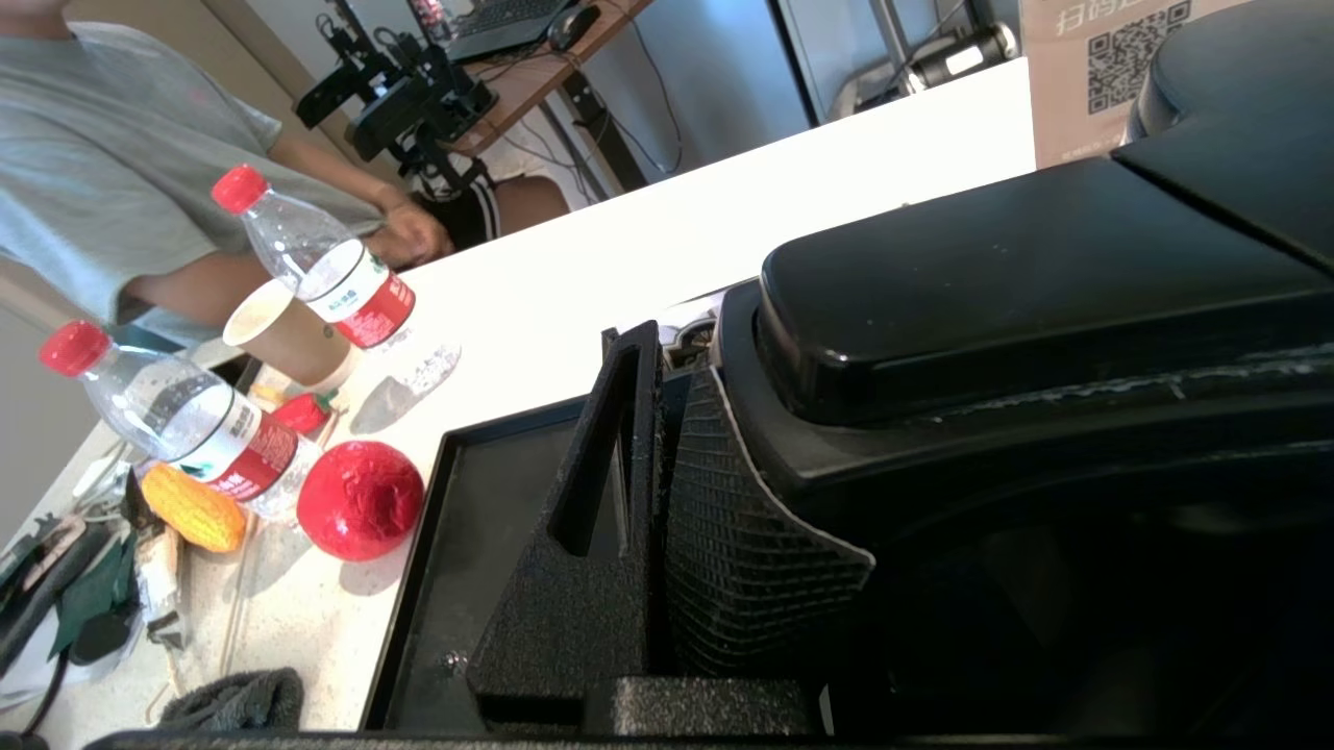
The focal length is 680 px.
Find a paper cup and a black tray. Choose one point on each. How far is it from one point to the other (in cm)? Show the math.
Paper cup: at (275, 329), depth ≈ 58.8 cm
Black tray: at (497, 461), depth ≈ 47.8 cm
Offset across the image ≈ 24.5 cm
Depth offset = 58.8 − 47.8 = 11.0 cm
Total distance = √(offset across the image² + depth offset²) = √(24.5² + 11.0²) = 26.9 cm
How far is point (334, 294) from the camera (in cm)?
50.0
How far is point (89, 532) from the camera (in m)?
0.652
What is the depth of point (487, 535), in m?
0.439
